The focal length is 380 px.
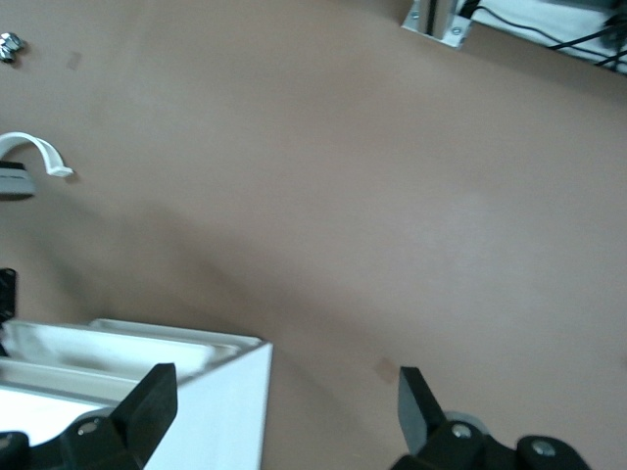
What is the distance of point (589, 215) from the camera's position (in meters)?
0.449

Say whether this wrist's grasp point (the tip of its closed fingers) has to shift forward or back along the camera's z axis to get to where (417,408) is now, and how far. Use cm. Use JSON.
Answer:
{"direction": "back", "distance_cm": 4.4}

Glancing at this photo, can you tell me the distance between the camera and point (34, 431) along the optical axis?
27.5cm

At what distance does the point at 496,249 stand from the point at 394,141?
190 millimetres

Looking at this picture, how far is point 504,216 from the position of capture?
46.9cm

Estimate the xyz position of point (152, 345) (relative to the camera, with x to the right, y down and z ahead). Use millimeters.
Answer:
(-177, 118, 409)

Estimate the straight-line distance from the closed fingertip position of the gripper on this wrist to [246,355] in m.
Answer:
0.276

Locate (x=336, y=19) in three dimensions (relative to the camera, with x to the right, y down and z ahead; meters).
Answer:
(0.029, -0.312, 0.540)

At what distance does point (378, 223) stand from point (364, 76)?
20.6 centimetres

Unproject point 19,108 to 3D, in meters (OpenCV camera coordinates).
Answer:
(-0.512, -0.222, 0.648)

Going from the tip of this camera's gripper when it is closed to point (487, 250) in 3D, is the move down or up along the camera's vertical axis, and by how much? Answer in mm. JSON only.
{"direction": "up", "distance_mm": 43}

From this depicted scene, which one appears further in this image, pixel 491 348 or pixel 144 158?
pixel 144 158

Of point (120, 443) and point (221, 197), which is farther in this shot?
point (221, 197)

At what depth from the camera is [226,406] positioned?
378 mm

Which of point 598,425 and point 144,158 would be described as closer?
point 598,425

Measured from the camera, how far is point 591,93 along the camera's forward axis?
0.461 meters

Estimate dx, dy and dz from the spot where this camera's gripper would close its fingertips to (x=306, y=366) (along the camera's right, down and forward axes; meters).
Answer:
(-0.002, 0.114, 0.342)

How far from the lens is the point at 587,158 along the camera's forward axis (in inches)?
17.92

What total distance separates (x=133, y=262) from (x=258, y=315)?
0.704ft

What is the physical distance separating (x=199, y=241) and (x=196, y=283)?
0.061 metres

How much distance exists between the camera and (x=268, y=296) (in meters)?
0.525

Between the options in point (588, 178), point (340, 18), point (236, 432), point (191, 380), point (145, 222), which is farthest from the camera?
point (145, 222)

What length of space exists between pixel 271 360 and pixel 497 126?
42.7 cm

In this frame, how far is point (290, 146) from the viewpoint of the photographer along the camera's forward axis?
1.763 ft

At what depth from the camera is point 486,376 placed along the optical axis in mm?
458

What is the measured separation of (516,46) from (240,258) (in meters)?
0.461

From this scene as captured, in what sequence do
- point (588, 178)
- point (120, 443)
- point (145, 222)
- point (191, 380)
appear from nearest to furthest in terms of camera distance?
point (120, 443) < point (191, 380) < point (588, 178) < point (145, 222)
